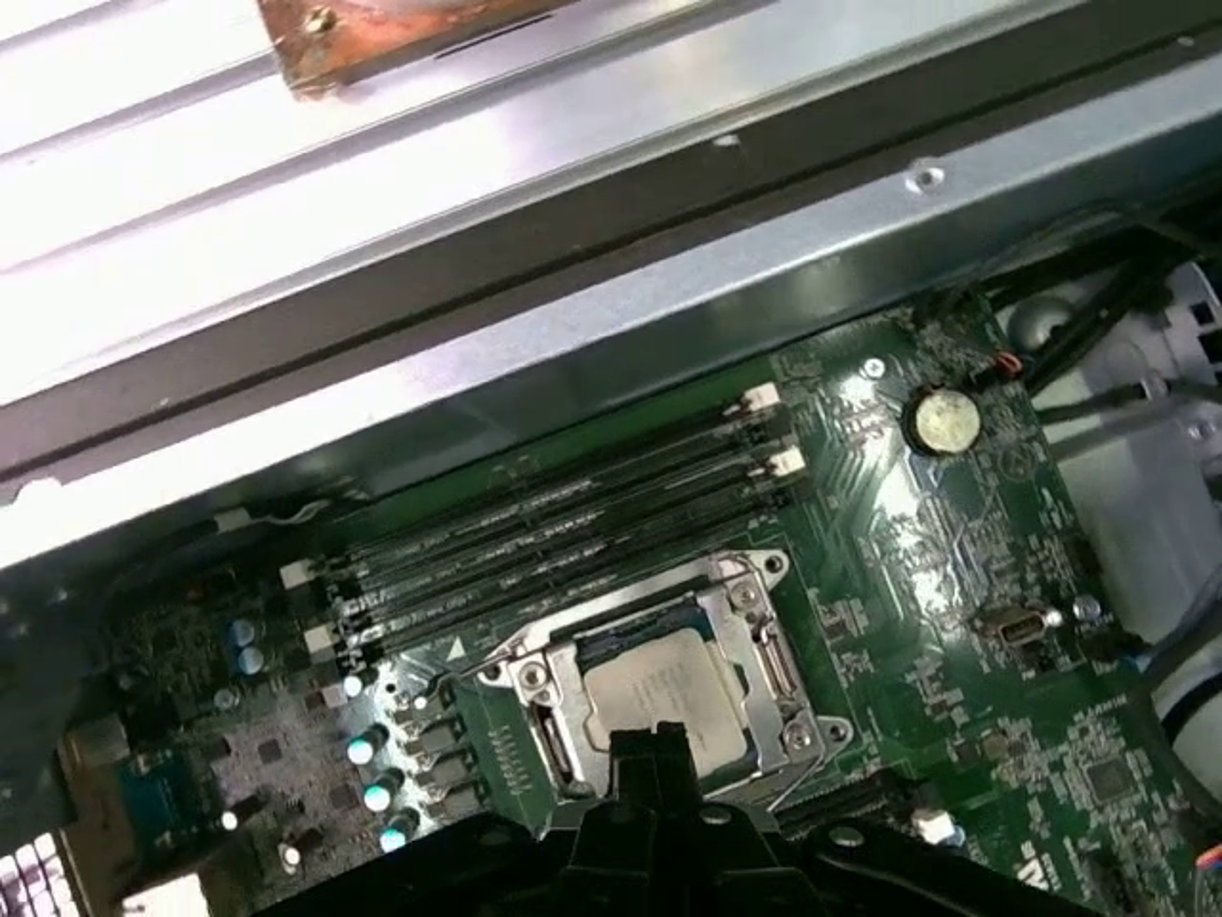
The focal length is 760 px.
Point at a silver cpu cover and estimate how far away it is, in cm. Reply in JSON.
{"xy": [684, 648], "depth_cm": 22.8}
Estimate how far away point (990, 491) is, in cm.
23.9
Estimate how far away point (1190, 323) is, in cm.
24.7
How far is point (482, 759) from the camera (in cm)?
23.5
